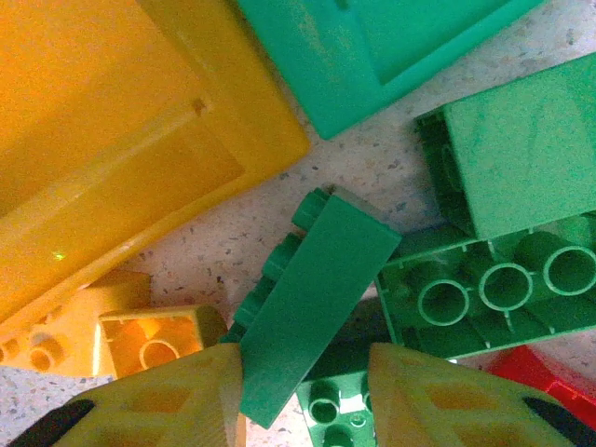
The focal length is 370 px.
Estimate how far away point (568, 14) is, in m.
0.098
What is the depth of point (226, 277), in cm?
12.5
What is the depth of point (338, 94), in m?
0.070
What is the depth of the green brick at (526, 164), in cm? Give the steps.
Actual size ~ 3.1 cm
Edge pixels: (505, 85), (543, 223)
Size in pixels = sqrt((543 - 505)**2 + (223 - 85)**2) = 143 px
Distance = focal length * actual size / size in pixels = 370 * 3.1 / 143 = 8.0 cm
